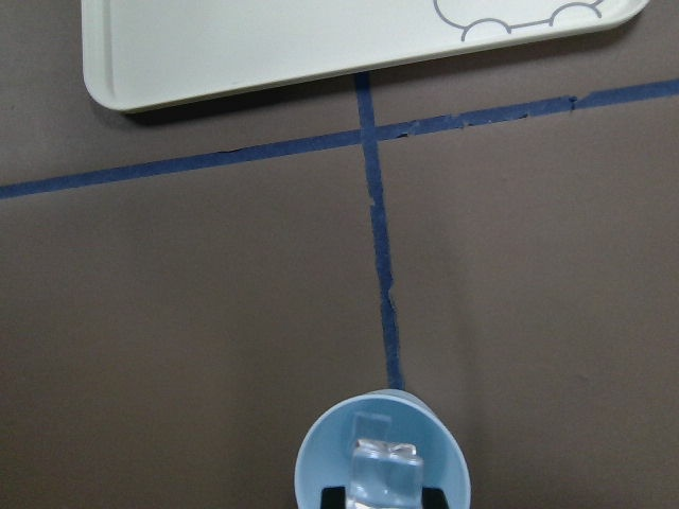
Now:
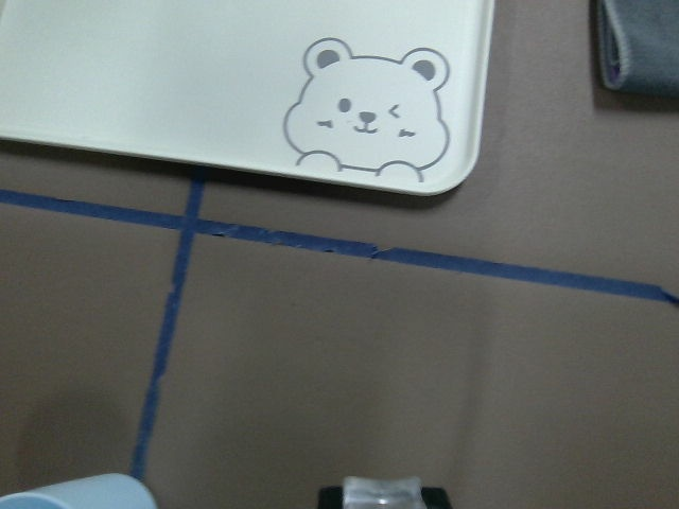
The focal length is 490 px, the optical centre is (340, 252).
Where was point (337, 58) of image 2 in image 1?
out of view
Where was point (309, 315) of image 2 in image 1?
[524, 186]
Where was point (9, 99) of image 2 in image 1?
[145, 70]
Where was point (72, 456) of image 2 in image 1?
[327, 387]
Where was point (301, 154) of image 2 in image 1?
[463, 29]
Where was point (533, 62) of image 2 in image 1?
out of view
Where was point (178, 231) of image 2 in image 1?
[360, 145]
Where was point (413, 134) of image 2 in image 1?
out of view
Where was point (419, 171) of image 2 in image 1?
[594, 7]
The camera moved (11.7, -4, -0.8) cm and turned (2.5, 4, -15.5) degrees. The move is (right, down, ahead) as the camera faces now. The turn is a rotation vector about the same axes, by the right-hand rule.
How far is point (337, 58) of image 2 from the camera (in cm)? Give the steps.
In image 1: out of view, so can't triangulate
Estimated depth: about 35.0 cm
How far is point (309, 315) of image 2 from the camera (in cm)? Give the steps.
In image 1: (524, 186)
Lens distortion: small
With the camera's turn undone = (524, 186) rotated by (-2.5, -4, 15.5) degrees = (494, 254)
Parallax in x = 494 - 309 = 185 px
Pixels from centre = 494 - 340 = 154 px
Depth = (focal length * move right - pixels from centre * move ahead) / parallax = (490 * 11.7 - 154 * (-0.8)) / 185 = (5733 - (-123.2)) / 185 = 5856.2 / 185 = 31.7 cm
